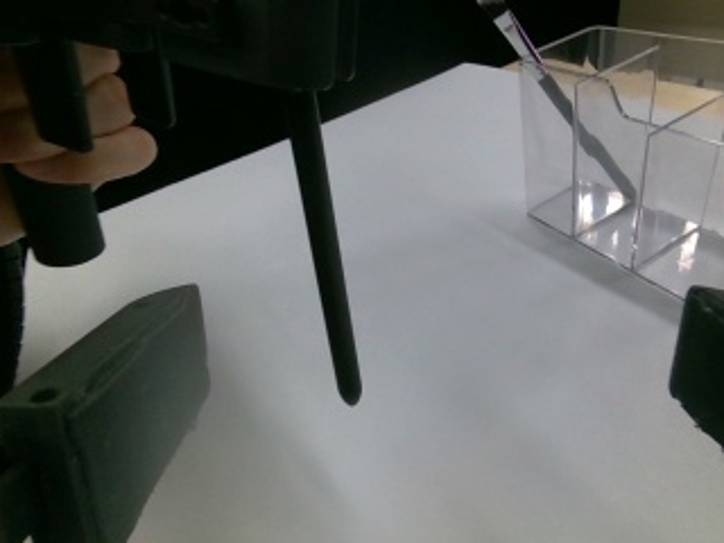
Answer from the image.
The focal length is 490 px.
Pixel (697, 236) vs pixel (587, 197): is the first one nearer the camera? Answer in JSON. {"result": true}
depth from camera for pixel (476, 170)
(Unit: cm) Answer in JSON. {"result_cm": 37}
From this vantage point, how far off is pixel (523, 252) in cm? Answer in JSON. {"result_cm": 29}
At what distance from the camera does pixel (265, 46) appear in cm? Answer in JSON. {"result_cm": 9}
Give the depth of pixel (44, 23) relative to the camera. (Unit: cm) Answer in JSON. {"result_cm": 11}
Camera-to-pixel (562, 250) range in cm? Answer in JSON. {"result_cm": 28}
